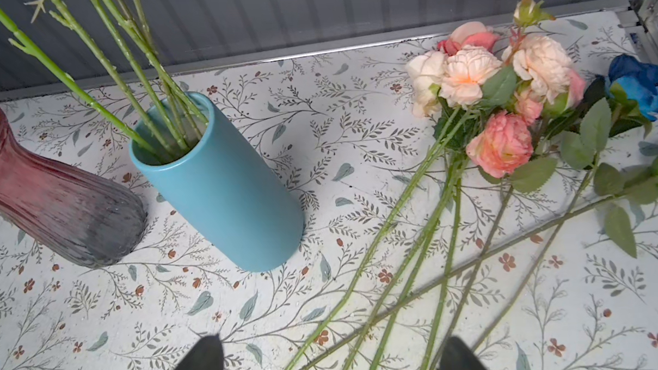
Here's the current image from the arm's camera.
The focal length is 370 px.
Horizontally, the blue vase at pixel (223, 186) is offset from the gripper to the left.
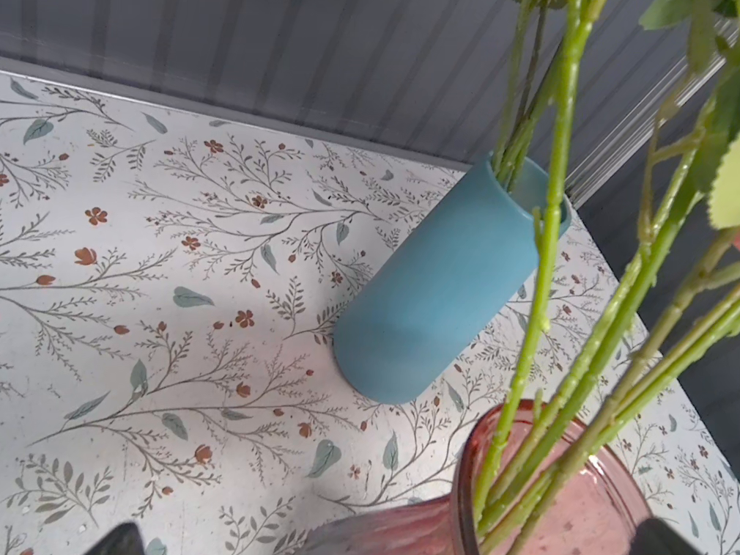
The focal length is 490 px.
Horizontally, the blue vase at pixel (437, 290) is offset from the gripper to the right.
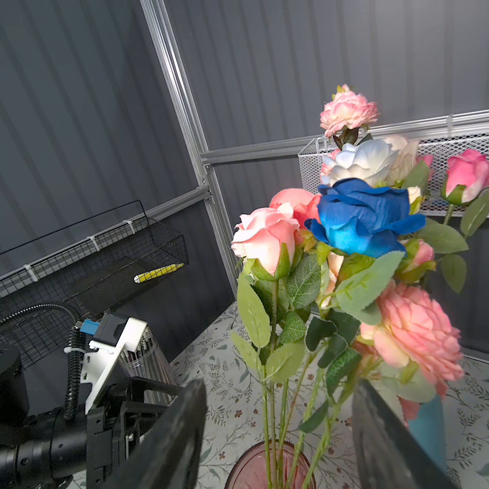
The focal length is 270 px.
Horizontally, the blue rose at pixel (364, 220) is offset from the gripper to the right.
